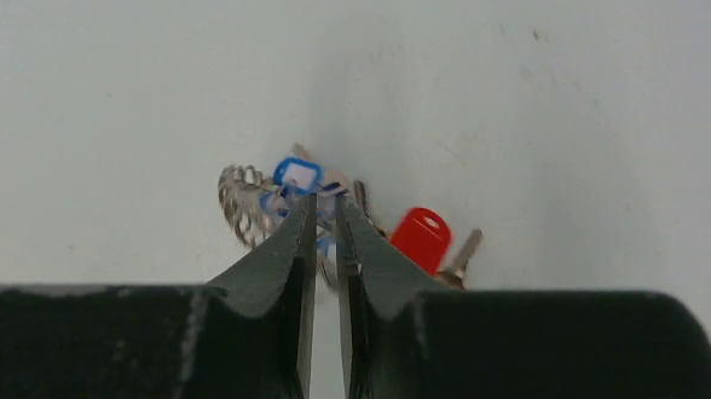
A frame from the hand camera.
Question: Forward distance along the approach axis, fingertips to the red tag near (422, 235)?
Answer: 6.2 cm from the fingertips.

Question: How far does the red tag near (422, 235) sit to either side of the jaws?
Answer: Probably 5.8 cm to the right.

